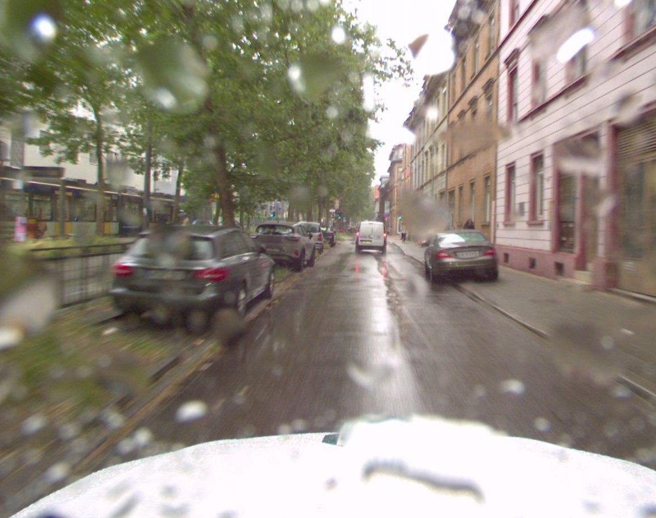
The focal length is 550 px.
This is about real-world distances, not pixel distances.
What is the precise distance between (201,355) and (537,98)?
1327 centimetres

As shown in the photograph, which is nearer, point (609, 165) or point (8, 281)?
point (8, 281)

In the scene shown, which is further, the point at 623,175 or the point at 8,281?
the point at 623,175

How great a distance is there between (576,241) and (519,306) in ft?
11.8

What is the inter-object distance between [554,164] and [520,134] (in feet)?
11.4

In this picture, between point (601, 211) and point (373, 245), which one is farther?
point (373, 245)

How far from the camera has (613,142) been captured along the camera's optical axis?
35.1 ft

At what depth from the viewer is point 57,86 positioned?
5612 millimetres

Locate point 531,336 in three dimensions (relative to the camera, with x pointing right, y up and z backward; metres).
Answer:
(2.80, -1.04, -7.45)

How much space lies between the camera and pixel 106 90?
6.40 metres

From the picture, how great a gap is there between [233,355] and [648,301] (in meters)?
6.91

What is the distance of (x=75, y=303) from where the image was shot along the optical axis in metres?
8.38

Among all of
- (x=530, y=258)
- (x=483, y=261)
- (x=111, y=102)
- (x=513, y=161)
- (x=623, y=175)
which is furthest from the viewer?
(x=513, y=161)

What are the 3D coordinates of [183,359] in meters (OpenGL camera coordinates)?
(-1.62, -1.11, -6.48)

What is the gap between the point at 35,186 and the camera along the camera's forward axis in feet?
81.8

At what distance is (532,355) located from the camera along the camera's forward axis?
6336mm

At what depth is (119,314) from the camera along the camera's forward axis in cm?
759

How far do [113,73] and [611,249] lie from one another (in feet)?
31.6

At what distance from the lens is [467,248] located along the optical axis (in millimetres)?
14165

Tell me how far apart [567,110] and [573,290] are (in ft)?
15.1

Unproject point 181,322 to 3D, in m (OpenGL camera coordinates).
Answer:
(-2.01, -0.86, -7.84)

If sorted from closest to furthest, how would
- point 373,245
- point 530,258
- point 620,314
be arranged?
point 620,314 → point 530,258 → point 373,245

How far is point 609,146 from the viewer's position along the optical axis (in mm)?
10729
